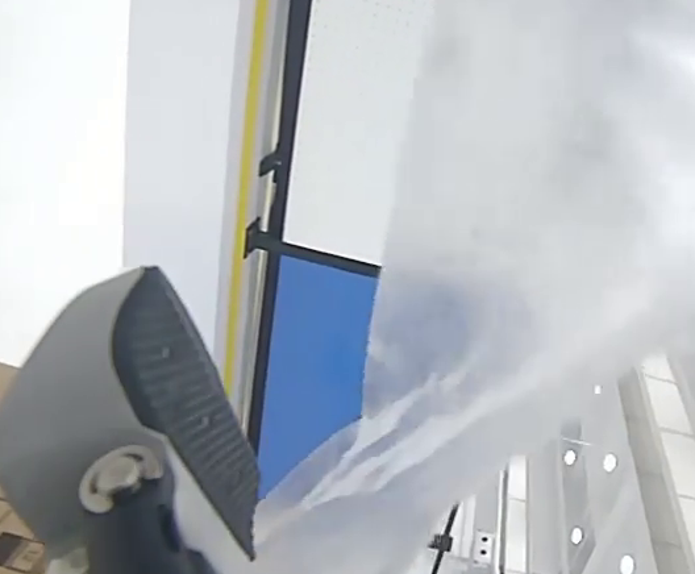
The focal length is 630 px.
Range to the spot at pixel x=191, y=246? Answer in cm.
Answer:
approximately 228.6 centimeters
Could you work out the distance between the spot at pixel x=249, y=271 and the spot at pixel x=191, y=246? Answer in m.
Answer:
approximately 0.624 meters
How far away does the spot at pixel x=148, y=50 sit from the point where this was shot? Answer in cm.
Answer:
approximately 169.2 centimeters
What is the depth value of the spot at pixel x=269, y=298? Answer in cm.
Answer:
approximately 292.0 centimeters
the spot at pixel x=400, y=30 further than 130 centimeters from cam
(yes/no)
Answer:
yes
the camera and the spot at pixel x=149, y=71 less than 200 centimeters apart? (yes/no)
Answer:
yes
